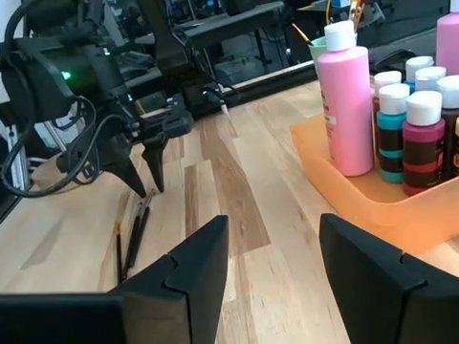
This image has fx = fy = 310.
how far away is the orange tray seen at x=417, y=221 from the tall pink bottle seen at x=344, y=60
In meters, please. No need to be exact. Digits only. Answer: 0.16
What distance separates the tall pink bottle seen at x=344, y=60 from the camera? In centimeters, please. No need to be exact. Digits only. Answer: 29
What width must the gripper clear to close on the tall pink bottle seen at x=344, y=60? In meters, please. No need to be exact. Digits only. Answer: 0.05
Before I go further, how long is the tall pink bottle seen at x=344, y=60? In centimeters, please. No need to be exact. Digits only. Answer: 16
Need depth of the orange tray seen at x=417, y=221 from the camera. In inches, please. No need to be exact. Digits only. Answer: 9
